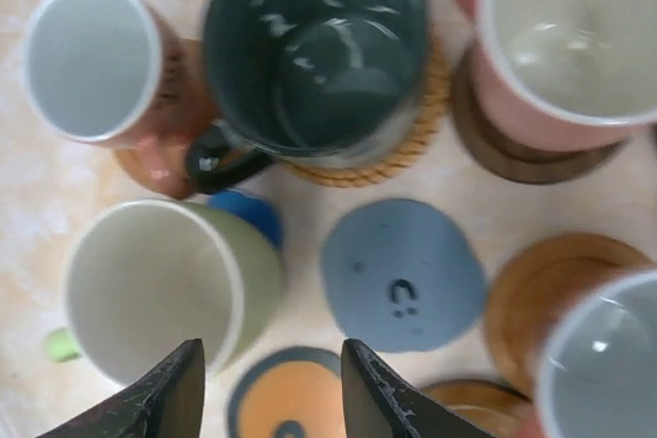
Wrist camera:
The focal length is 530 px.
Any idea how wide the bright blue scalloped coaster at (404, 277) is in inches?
3.2 inches.
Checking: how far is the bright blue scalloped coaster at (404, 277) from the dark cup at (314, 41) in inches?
5.3 inches.
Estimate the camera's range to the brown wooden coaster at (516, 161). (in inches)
10.5 inches.
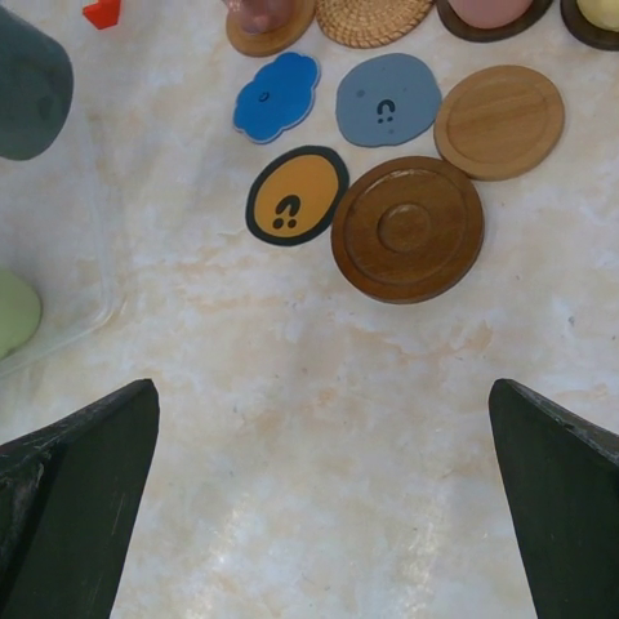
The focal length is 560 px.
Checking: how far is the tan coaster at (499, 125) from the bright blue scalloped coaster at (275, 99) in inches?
7.7 inches.
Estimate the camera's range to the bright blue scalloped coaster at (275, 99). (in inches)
18.8 inches.
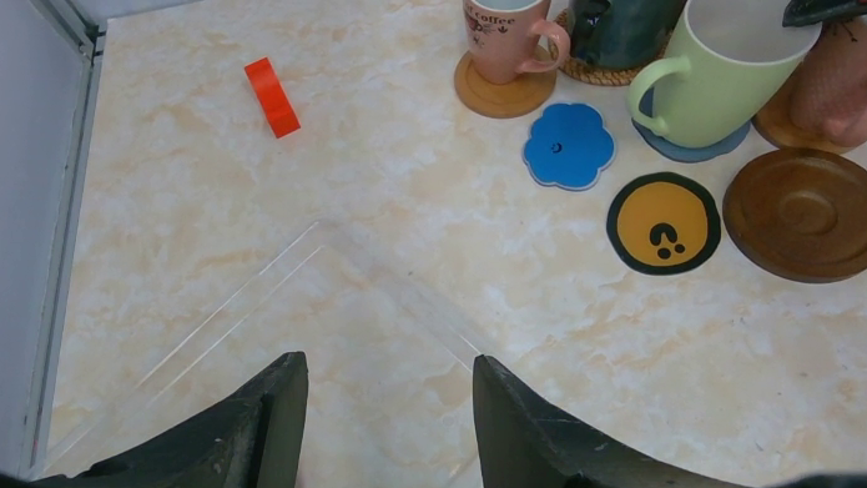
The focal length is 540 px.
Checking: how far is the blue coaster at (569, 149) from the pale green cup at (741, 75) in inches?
5.2 inches.
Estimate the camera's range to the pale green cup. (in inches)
13.6 inches.
